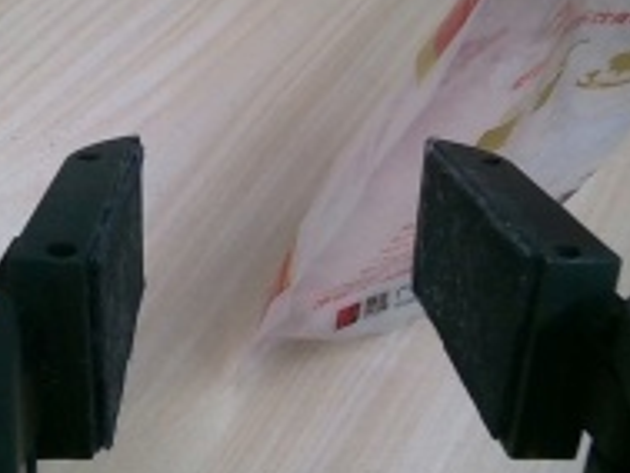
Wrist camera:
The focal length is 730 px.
How far is the spot at column 158, row 144 from where the picture was taken (centimetres)?
24.6 cm
I need to know: is the spot at column 331, row 321 nearer the camera than the spot at column 81, row 211 is? Answer yes or no.
no
Assess if the spot at column 471, row 434 is at a larger distance from the camera than the spot at column 308, row 321. Answer yes or no.
yes
